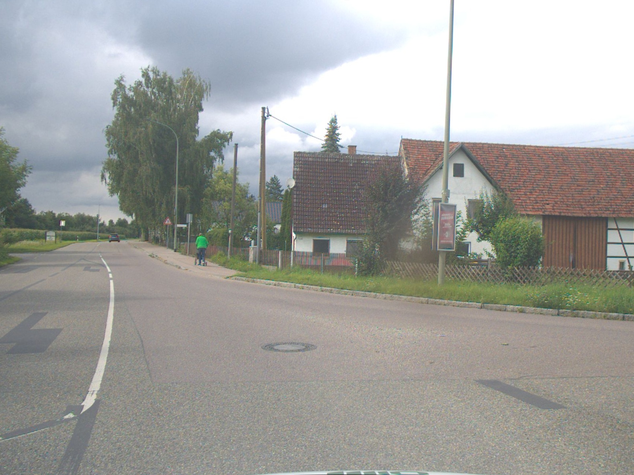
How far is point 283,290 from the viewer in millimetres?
18298

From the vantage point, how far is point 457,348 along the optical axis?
29.0 feet

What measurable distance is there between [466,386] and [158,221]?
6578cm

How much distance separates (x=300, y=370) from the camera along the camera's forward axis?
754 cm

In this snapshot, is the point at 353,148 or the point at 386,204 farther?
the point at 353,148

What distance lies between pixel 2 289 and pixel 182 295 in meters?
5.91

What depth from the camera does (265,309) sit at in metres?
13.6

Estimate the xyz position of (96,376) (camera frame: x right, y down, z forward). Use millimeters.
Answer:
(-2429, 1467, 7183)

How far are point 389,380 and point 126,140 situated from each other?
65.6 m

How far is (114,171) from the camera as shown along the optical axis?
6988 cm

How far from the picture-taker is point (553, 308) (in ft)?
44.9

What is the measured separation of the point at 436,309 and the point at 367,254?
12679 mm

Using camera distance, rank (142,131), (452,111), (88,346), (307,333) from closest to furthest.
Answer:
1. (88,346)
2. (307,333)
3. (452,111)
4. (142,131)

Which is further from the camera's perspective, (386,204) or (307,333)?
(386,204)

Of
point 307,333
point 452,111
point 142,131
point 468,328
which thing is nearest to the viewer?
point 307,333

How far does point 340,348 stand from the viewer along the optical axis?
29.3ft

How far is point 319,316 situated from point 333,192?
95.2 feet

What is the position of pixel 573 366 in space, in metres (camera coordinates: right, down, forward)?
(3.12, 1.49, 7.66)

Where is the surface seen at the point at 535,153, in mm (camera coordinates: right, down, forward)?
(15159, -5580, 43785)

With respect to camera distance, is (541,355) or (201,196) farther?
(201,196)

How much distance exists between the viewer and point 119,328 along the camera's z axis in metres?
10.9

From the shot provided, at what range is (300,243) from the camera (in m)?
39.3

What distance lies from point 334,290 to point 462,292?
393 cm
